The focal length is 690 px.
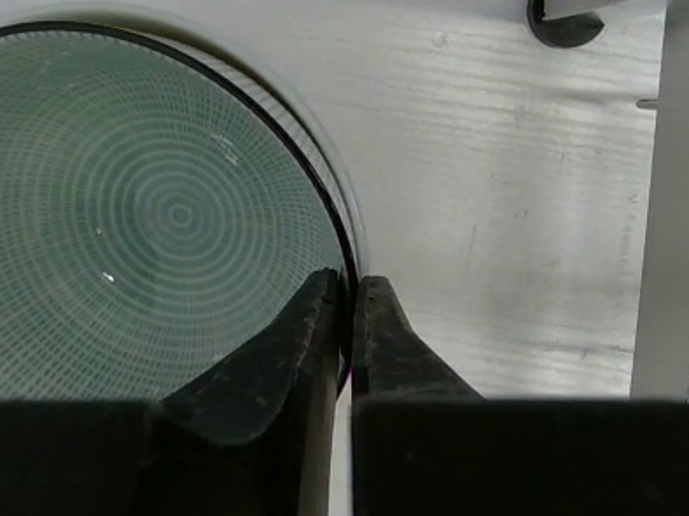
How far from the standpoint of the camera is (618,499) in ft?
0.103

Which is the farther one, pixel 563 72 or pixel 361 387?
pixel 563 72

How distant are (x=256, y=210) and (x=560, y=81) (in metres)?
0.104

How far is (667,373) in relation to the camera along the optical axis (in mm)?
161

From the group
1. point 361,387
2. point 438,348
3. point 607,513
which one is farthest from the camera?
point 438,348

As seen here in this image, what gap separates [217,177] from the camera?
17.7 cm

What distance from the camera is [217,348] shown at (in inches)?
7.06

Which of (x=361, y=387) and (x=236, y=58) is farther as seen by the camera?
(x=236, y=58)

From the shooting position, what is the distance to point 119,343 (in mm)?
180

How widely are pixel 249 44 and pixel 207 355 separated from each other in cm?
9.4

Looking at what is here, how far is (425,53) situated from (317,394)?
144 mm

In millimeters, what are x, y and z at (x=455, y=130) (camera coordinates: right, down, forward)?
(35, -40, 212)

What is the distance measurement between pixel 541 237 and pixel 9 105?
15.6cm

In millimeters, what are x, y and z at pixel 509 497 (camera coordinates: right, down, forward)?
(8, 11, 32)

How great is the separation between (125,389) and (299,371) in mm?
98

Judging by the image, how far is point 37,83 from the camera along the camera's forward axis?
0.512 feet

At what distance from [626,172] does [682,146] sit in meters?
0.066

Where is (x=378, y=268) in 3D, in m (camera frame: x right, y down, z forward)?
(0.011, 0.003, 0.223)

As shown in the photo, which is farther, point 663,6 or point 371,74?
point 371,74

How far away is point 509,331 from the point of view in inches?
8.97

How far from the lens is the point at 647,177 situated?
0.704 feet

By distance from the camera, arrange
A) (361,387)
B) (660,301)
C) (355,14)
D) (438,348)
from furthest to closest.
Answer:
(438,348)
(355,14)
(660,301)
(361,387)

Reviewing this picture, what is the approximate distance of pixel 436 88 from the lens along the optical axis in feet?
0.686
